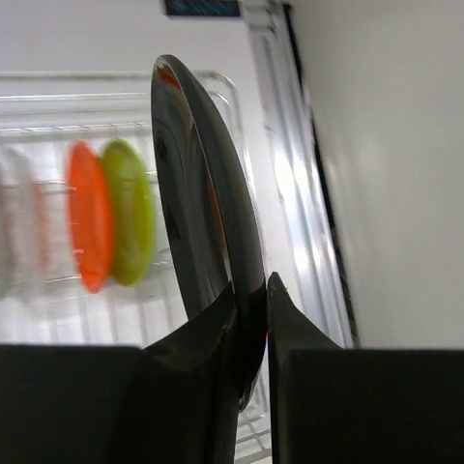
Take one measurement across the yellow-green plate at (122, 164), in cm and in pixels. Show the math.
Real size ≈ 13.7 cm
Opposite edges: (123, 141), (136, 282)
Size in pixels = √((136 - 123)² + (282 - 141)²) = 142 px
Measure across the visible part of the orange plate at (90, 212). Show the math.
Real size ≈ 14.3 cm
Opposite edges: (83, 141), (96, 291)
Size in pixels = √((96 - 83)² + (291 - 141)²) = 151 px
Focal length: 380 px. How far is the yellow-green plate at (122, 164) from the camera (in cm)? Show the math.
Depth = focal length · real size / size in pixels = 380 · 13.7 / 142 = 36.7 cm
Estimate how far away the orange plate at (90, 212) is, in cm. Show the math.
Depth = focal length · real size / size in pixels = 380 · 14.3 / 151 = 36.0 cm
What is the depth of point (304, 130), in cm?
60.2
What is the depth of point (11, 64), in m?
0.441
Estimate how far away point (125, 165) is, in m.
0.364
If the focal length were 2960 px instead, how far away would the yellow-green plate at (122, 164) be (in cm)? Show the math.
Depth = focal length · real size / size in pixels = 2960 · 13.7 / 142 = 285.6 cm
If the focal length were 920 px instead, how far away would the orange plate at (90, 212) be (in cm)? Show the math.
Depth = focal length · real size / size in pixels = 920 · 14.3 / 151 = 87.1 cm
